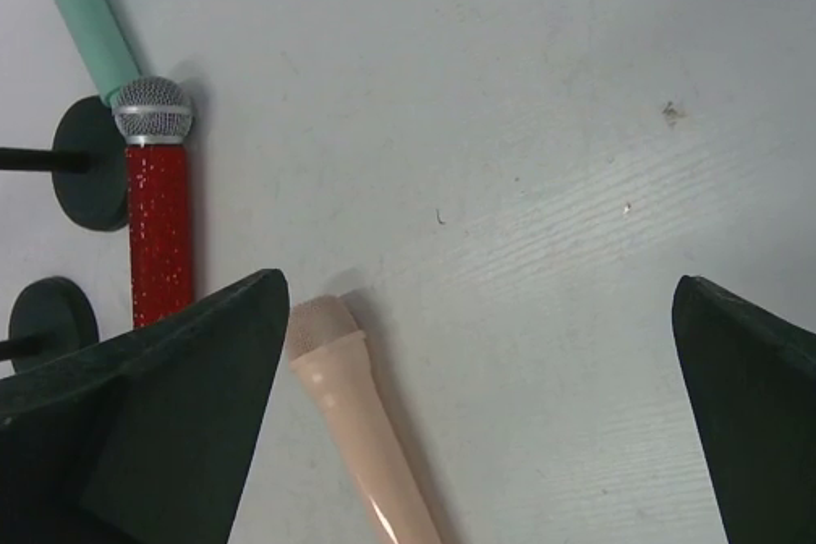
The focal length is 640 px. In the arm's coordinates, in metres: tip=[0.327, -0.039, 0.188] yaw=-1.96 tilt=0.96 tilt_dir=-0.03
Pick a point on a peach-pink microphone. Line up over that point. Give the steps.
Peach-pink microphone: pixel (327, 350)
Going straight down, the gripper lands at: (656, 246)
Offset right in the picture ≈ -0.177 m
Offset up in the picture ≈ -0.062 m
Picture right, in the arm's axes = (cos(yaw), sin(yaw)) = (cos(-1.96), sin(-1.96)) = (-0.379, -0.925)
Picture up, in the arm's axes = (-sin(yaw), cos(yaw)) = (0.925, -0.379)
Move = offset right * picture right + offset up * picture up = -0.177 * (-0.379, -0.925) + (-0.062) * (0.925, -0.379) = (0.010, 0.187) m
New position = tip + move = (0.327, -0.039) + (0.010, 0.187) = (0.337, 0.148) m
Length of the move = sqrt(0.010^2 + 0.187^2) = 0.187 m
Lined up already (within 0.02 m)? 0.187 >= 0.02, so no
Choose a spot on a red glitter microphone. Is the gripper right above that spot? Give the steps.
Red glitter microphone: pixel (151, 104)
Going straight down, the gripper lands at: (656, 246)
Offset right in the picture ≈ -0.328 m
Offset up in the picture ≈ 0.089 m
Picture right, in the arm's axes = (cos(yaw), sin(yaw)) = (cos(-1.96), sin(-1.96)) = (-0.379, -0.925)
Picture up, in the arm's axes = (-sin(yaw), cos(yaw)) = (0.925, -0.379)
Move = offset right * picture right + offset up * picture up = -0.328 * (-0.379, -0.925) + 0.089 * (0.925, -0.379) = (0.207, 0.270) m
New position = tip + move = (0.327, -0.039) + (0.207, 0.270) = (0.534, 0.231) m
Length of the move = sqrt(0.207^2 + 0.270^2) = 0.340 m
Lined up (within 0.02 m)? 0.340 >= 0.02, so no
